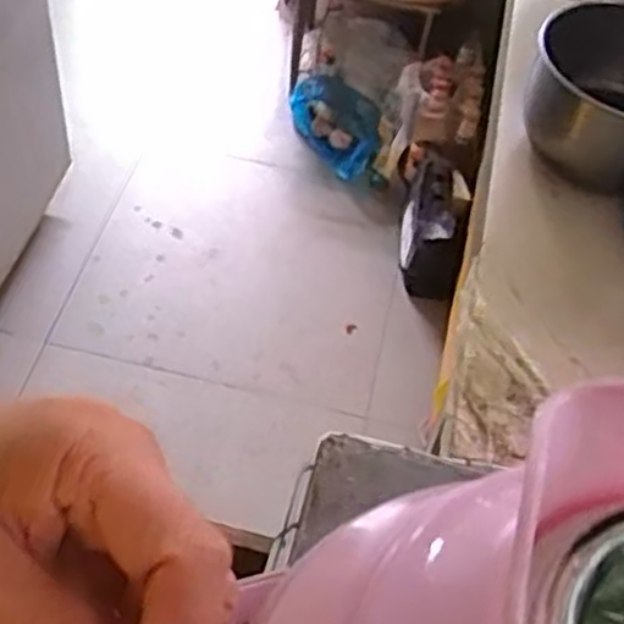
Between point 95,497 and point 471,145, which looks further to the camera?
point 471,145

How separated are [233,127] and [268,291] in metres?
0.559

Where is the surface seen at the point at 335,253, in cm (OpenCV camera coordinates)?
(5.1, -13.1, 197.5)

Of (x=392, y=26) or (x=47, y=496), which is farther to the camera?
(x=392, y=26)

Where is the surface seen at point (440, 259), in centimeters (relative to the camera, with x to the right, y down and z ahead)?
(24.9, -10.2, 173.2)

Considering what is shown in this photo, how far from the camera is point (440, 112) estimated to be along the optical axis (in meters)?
1.866

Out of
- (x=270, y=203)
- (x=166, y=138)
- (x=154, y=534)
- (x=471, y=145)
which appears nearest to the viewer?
(x=154, y=534)

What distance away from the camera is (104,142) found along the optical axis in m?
2.390

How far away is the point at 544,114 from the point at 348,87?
4.777 feet

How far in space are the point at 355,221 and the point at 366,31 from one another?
52.7 cm

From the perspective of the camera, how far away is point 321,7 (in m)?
2.162

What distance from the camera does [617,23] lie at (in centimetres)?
79.2

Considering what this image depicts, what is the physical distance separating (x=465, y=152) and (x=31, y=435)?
5.600 feet

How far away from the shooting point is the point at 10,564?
20.7 centimetres

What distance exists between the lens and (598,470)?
0.146 meters

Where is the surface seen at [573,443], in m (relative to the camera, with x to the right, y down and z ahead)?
(0.043, 0.022, 0.146)

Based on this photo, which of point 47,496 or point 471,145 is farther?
point 471,145

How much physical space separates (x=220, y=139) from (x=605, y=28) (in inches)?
57.60

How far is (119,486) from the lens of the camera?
202 millimetres

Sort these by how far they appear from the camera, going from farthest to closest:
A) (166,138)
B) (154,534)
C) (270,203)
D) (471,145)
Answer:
1. (166,138)
2. (270,203)
3. (471,145)
4. (154,534)

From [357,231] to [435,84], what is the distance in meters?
0.346

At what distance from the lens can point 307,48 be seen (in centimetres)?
220.9

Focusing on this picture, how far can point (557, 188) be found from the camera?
2.561 feet
